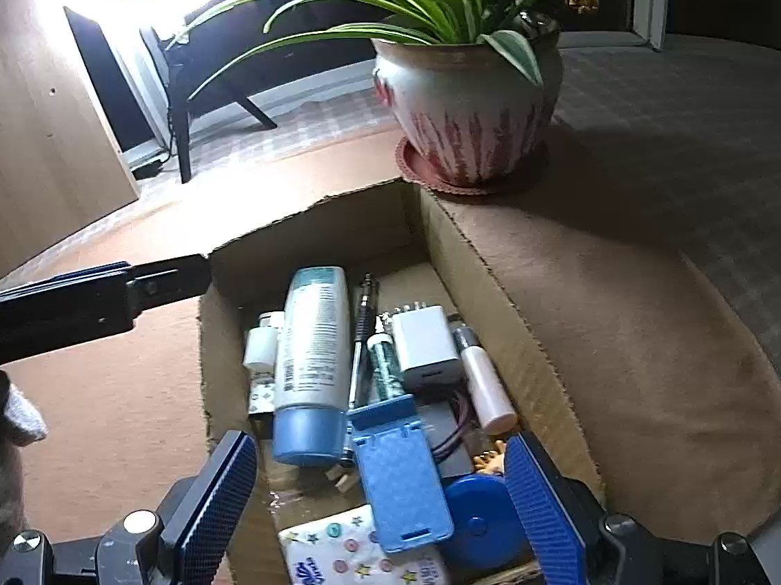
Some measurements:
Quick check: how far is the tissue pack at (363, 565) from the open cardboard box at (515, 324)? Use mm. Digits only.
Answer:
144
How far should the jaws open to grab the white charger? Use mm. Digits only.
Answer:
35
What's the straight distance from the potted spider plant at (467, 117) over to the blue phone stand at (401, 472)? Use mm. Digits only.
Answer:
248
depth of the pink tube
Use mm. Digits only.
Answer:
236
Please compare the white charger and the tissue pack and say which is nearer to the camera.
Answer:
tissue pack
